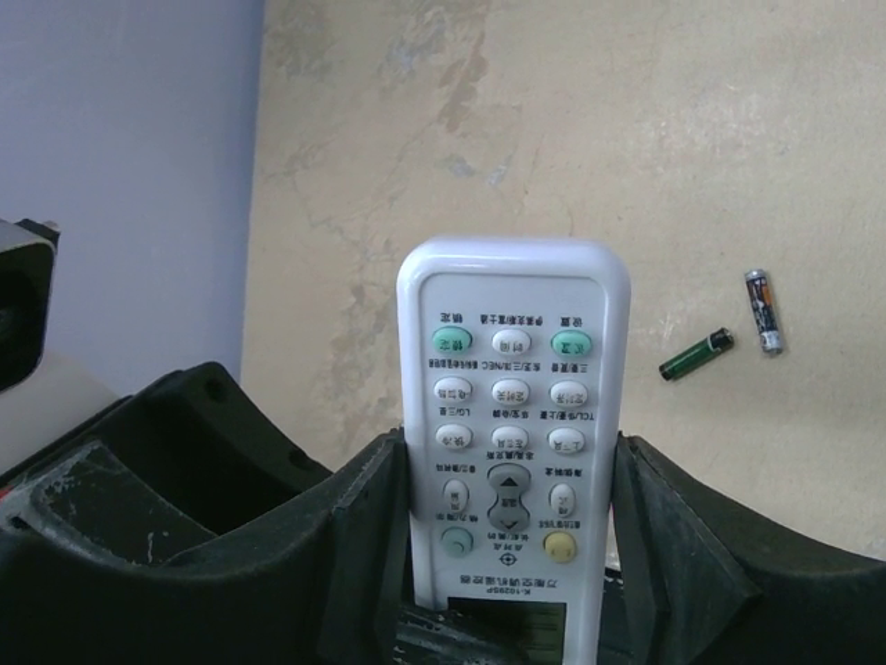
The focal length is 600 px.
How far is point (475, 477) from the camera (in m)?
0.13
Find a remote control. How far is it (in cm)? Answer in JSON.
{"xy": [514, 416], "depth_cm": 12.9}
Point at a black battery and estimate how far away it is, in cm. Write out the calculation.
Location: (762, 312)
Endpoints: (754, 271), (776, 355)
Span in pixels = √((776 - 754)² + (355 - 271)²) = 87 px
True span ≈ 4.4 cm
Depth = focal length × true span / span in pixels = 600 × 4.4 / 87 = 30.3 cm
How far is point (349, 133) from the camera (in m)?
0.52
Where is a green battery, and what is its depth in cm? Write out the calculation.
Location: (695, 356)
Endpoints: (662, 376), (732, 334)
Span in pixels = √((732 - 662)² + (376 - 334)²) = 82 px
True span ≈ 4.4 cm
Depth = focal length × true span / span in pixels = 600 × 4.4 / 82 = 32.2 cm
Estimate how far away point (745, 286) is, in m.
0.32
